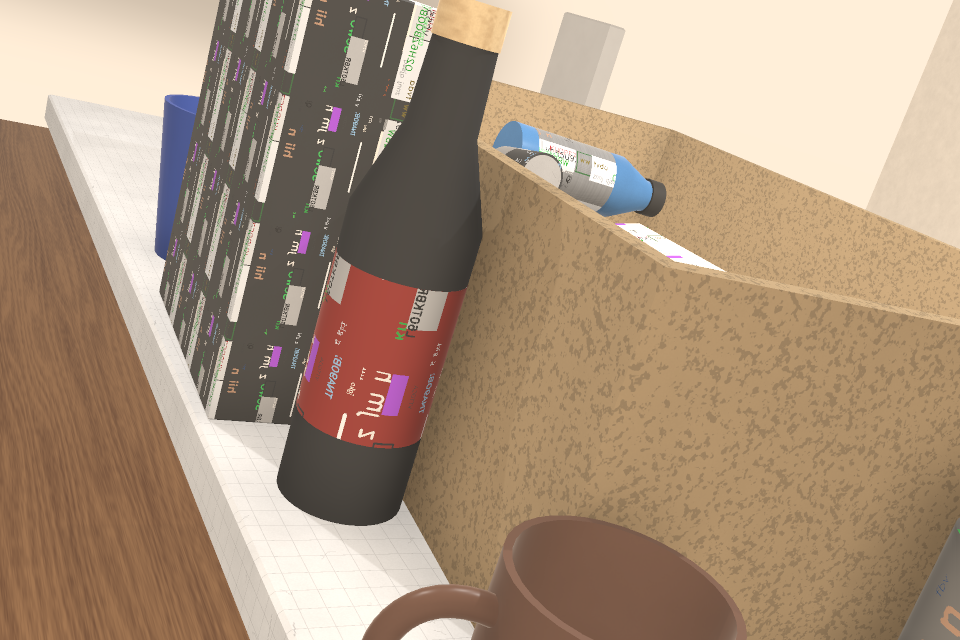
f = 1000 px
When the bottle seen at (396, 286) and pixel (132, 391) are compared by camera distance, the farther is pixel (132, 391).
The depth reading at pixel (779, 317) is 347 mm.
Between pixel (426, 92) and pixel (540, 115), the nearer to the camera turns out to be pixel (426, 92).
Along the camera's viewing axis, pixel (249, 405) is 508 mm out.
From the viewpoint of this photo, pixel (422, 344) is 425 mm away.
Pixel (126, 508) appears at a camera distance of 1940 mm.
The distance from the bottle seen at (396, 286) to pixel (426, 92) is 80 mm.
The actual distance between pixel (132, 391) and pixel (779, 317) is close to 2271 mm.
